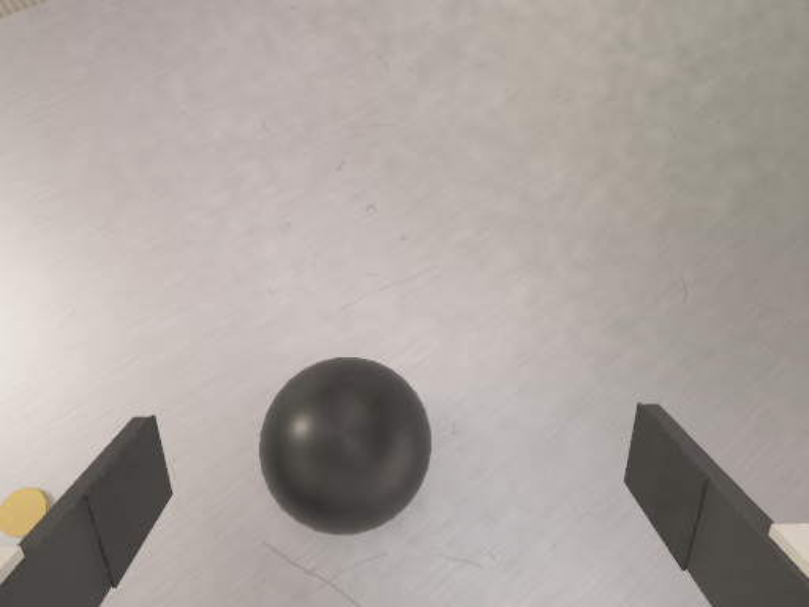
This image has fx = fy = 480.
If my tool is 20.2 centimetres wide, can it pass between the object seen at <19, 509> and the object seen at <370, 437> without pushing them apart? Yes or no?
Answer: no
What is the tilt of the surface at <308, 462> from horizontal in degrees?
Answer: 24
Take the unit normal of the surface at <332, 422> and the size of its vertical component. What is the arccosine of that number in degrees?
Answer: 9
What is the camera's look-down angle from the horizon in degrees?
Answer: 69
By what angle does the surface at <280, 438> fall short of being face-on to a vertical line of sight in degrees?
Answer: 42
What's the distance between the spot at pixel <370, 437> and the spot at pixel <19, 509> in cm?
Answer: 15.6
